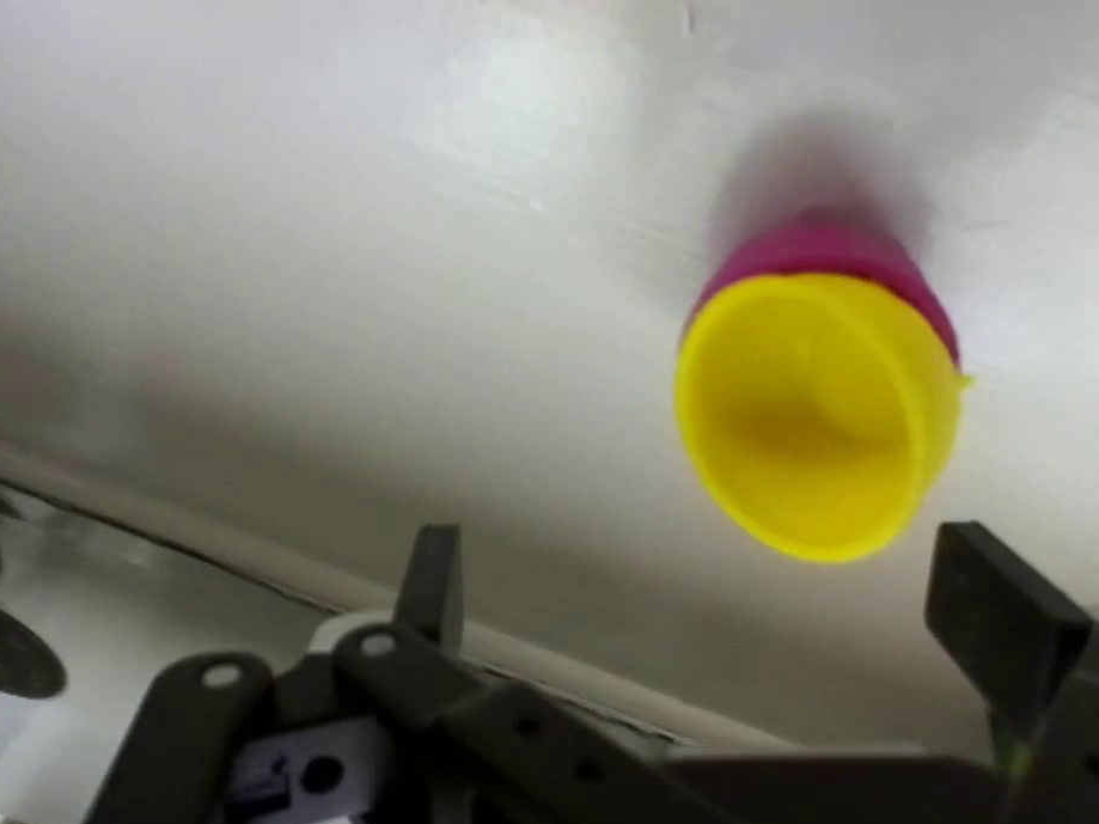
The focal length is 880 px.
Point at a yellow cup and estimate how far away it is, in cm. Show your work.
Position in the image: (819, 380)
Endpoints: (688, 329), (931, 484)
Span in pixels = √((931 - 688)² + (484 - 329)²) = 288 px
Physical span ≈ 5.5 cm
Depth = focal length × physical span / span in pixels = 880 × 5.5 / 288 = 16.8 cm
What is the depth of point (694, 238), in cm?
21.1
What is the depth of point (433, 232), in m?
0.229
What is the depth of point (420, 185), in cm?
22.1
